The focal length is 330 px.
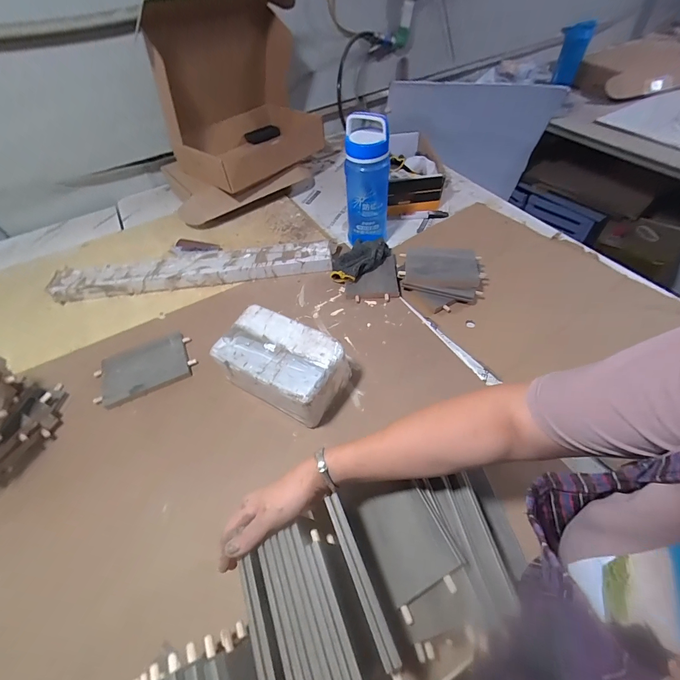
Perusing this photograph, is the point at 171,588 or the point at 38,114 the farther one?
the point at 38,114

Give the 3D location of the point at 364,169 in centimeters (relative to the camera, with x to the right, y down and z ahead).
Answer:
(5.3, -37.4, 72.8)

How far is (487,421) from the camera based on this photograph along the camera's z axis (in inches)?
12.98

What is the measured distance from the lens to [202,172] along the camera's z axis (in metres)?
0.916

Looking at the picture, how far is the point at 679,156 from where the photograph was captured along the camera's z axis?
1.102 metres

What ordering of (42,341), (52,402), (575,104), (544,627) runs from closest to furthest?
(544,627) → (52,402) → (42,341) → (575,104)

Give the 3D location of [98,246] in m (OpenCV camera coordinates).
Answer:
(-0.675, -0.261, 0.927)

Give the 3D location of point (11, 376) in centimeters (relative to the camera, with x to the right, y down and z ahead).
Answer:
(-51.3, 5.6, 51.8)

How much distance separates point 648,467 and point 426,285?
21.11 inches

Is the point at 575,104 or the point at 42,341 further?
the point at 575,104

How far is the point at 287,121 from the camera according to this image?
3.634 feet

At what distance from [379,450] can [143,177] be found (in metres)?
1.201

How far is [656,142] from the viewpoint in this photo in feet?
3.867

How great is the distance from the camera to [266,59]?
105.1 cm

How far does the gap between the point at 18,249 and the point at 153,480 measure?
101.8 centimetres

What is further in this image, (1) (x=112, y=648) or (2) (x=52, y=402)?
(2) (x=52, y=402)

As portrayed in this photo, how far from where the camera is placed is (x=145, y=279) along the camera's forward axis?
2.524 ft

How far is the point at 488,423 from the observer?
0.329 m

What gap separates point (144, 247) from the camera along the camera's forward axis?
95.0 centimetres

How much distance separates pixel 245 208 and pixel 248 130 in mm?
355

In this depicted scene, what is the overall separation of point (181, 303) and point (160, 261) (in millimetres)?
124

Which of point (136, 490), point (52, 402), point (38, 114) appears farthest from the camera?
point (38, 114)

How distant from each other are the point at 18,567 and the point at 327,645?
1.502 ft
